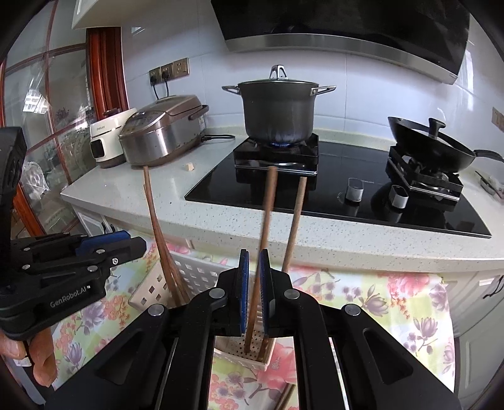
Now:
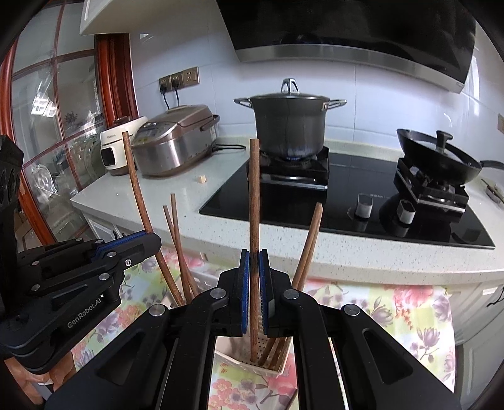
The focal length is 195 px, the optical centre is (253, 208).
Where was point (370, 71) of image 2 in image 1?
[361, 61]
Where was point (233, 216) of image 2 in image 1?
[219, 201]
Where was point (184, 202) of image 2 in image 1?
[171, 189]
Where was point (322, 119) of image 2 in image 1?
[311, 104]
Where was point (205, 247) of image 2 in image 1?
[190, 232]
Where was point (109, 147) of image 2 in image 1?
[99, 139]
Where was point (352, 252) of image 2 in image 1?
[343, 236]
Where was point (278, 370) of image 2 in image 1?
[265, 361]
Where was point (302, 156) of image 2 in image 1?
[291, 141]
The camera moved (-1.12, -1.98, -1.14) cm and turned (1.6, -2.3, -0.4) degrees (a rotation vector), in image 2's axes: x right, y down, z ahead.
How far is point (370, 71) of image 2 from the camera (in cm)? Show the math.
Match in image 1: (361, 61)
Lens distortion: too large to triangulate
Estimated depth ≈ 50.1 cm
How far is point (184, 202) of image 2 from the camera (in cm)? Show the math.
Match in image 1: (171, 189)
Lens distortion: too large to triangulate
Estimated depth ≈ 47.5 cm
